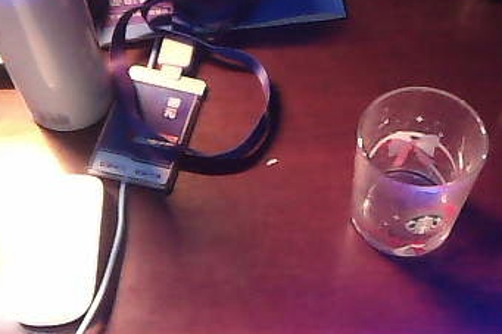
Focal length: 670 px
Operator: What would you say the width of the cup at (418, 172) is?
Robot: About 7.5 centimetres
